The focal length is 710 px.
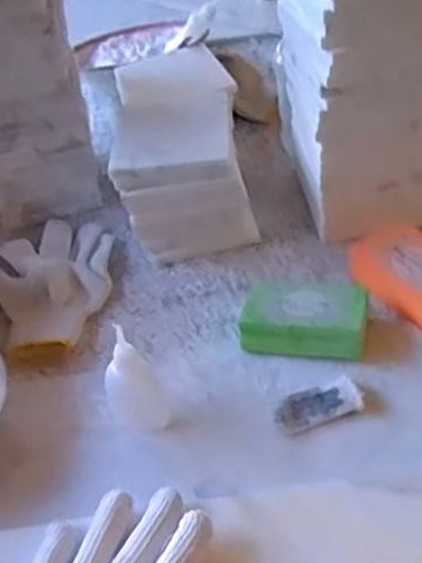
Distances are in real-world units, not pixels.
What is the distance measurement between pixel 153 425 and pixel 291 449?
4.07 inches

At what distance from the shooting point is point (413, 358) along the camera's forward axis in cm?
54.4

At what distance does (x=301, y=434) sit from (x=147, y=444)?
0.364 feet

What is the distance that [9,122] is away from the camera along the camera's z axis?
2.181 ft

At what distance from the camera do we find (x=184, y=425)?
0.520 meters

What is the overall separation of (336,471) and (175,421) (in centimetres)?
12.3

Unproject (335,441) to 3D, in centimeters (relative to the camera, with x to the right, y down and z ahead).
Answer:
(8.6, 11.1, 49.0)

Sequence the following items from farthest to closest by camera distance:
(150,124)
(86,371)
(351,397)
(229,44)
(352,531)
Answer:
1. (229,44)
2. (150,124)
3. (86,371)
4. (351,397)
5. (352,531)

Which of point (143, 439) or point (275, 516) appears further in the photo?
point (143, 439)

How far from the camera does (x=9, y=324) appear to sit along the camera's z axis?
626mm

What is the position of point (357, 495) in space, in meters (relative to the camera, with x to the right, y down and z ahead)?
(0.095, 0.139, 0.459)

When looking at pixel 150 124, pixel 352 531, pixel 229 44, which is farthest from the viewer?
pixel 229 44

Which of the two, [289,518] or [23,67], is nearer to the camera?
[289,518]

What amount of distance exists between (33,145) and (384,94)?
0.330 metres

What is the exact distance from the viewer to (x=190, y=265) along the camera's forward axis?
656mm

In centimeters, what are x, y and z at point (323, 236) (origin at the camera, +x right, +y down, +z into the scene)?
(10.3, -4.1, 65.2)

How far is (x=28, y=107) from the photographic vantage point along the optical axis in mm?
656

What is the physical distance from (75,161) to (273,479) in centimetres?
38.1

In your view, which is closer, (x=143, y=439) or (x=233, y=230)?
(x=143, y=439)

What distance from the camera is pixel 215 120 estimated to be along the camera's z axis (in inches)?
25.16

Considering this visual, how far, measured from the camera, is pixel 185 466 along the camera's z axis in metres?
0.497

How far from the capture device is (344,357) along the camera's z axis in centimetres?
53.7

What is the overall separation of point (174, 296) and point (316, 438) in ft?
0.649
